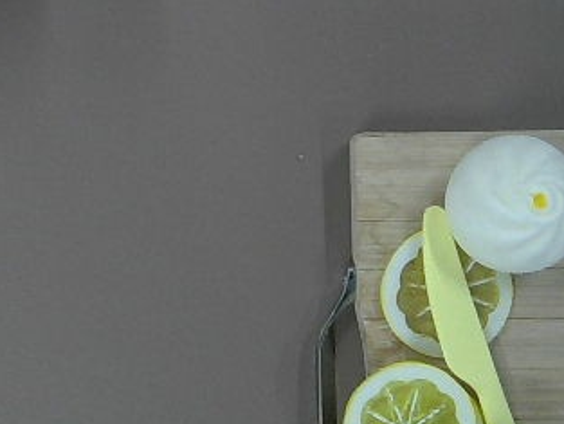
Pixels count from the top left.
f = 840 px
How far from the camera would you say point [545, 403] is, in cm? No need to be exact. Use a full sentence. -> From the viewpoint of this photo, point [545, 403] is 39 cm away.
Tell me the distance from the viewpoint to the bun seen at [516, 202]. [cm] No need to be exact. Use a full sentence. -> The range from the camera to the bun seen at [516, 202] is 35 cm.
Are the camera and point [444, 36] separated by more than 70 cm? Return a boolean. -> false
